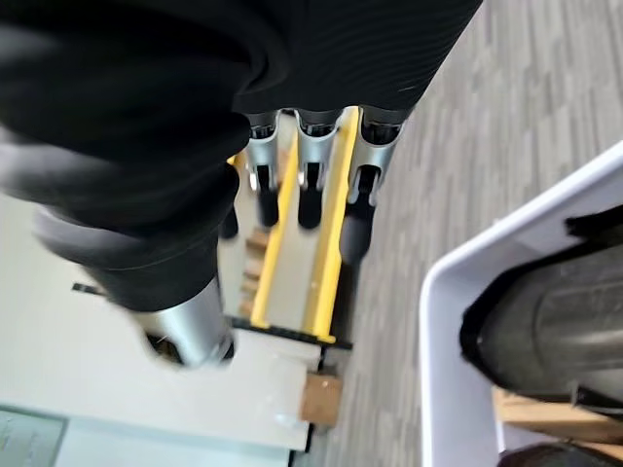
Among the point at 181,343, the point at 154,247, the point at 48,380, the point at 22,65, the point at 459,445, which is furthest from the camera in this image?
the point at 48,380

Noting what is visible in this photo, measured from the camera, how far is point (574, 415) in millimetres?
217

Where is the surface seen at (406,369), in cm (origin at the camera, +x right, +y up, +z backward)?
(35.8, -39.2, -100.9)

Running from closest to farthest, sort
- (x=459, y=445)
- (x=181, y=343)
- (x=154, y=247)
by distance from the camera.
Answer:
(x=154, y=247) → (x=181, y=343) → (x=459, y=445)

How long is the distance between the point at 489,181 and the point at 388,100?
3.223 feet

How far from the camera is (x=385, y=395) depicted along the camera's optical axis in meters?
1.074

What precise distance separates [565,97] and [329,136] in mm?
935

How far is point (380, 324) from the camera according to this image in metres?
1.198

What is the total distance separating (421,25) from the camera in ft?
0.210

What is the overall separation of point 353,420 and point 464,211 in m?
0.888

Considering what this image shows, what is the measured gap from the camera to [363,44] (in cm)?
6.6

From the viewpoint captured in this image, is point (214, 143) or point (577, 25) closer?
point (214, 143)

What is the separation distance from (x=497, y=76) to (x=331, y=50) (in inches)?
46.96

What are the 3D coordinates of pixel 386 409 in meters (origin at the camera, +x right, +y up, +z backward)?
(0.307, -0.544, -1.054)

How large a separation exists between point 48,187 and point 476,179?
109.0 centimetres

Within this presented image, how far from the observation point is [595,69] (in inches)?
26.88

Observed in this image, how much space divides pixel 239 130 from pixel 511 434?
0.398m

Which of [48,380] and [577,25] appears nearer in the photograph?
[577,25]

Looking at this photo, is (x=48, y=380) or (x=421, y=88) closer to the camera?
(x=421, y=88)

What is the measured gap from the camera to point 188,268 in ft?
0.283

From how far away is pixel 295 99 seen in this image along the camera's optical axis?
0.275ft

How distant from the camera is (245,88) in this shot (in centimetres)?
6.1

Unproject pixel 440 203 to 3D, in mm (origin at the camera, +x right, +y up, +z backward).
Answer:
(492, 156, -1057)
